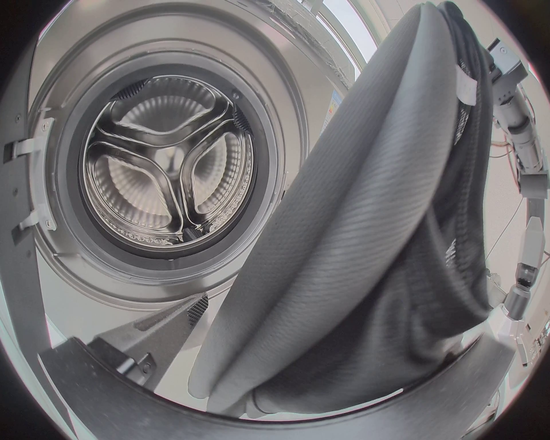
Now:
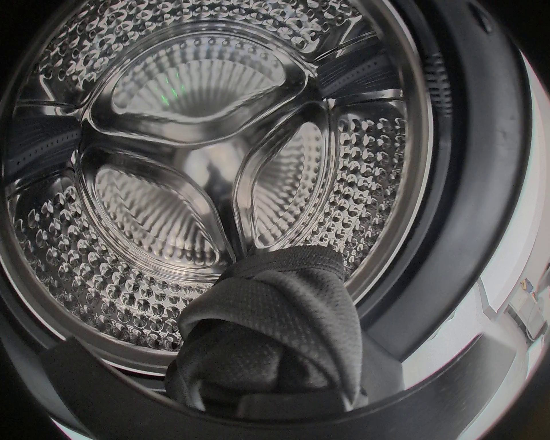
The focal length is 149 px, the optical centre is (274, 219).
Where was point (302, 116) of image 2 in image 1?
[224, 128]
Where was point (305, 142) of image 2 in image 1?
[226, 144]
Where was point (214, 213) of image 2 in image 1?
[170, 187]
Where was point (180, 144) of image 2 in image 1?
[152, 145]
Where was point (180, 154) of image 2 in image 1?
[151, 151]
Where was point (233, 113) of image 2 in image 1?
[182, 130]
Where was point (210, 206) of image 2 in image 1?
[167, 182]
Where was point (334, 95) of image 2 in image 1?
[241, 116]
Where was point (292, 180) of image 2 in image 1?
[217, 168]
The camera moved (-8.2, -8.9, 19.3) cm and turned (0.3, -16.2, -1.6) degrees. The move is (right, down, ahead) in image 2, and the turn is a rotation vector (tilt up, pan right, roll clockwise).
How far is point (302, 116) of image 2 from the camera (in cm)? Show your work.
In image 1: (224, 128)
Lens distortion: too large to triangulate
Depth by eye ≈ 24.4 cm
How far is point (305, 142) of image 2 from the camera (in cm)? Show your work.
In image 1: (226, 144)
Lens distortion: too large to triangulate
Depth by eye ≈ 28.1 cm
